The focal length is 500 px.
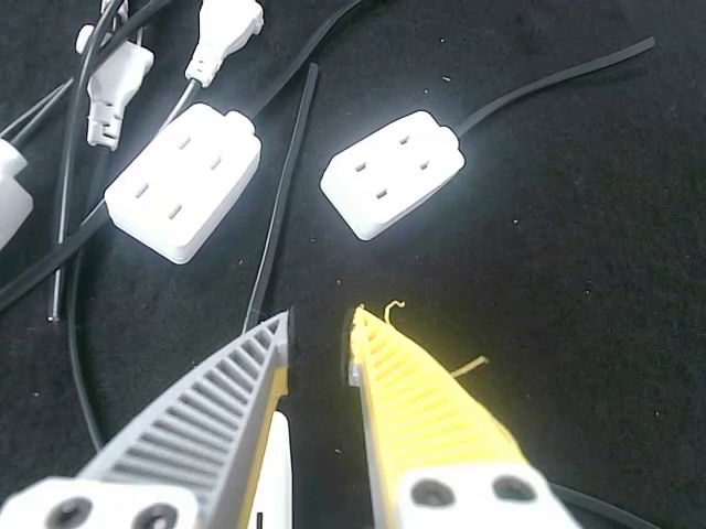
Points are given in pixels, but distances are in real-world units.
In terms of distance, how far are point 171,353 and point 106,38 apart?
107 mm

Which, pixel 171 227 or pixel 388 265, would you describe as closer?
pixel 171 227

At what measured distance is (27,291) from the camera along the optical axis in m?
0.144

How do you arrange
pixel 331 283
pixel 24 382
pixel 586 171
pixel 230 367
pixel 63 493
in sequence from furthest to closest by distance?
pixel 586 171 → pixel 331 283 → pixel 24 382 → pixel 230 367 → pixel 63 493

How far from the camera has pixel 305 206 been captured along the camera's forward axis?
7.38 inches

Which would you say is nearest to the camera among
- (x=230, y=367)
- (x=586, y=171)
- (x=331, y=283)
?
(x=230, y=367)

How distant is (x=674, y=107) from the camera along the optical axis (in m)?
0.251

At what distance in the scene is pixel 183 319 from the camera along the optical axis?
0.538ft

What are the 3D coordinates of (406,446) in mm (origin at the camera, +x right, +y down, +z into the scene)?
(12, 34, 93)

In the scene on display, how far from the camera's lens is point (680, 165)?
238mm

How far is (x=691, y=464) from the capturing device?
0.186 m

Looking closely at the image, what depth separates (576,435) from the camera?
7.12 inches

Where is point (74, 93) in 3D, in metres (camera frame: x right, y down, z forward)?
(-0.084, -0.052, 0.158)

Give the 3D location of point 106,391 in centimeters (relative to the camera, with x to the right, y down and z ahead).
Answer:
(-7.1, 4.0, 15.2)

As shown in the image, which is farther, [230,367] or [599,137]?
[599,137]

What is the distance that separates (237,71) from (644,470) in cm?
21.4

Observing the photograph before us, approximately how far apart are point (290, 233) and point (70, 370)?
8.2 cm

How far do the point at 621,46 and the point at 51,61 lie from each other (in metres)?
0.262

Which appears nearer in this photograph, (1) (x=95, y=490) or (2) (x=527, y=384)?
(1) (x=95, y=490)

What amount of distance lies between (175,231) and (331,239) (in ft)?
0.187

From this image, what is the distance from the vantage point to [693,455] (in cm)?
18.8

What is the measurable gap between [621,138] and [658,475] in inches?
5.75

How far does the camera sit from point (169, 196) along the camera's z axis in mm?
154
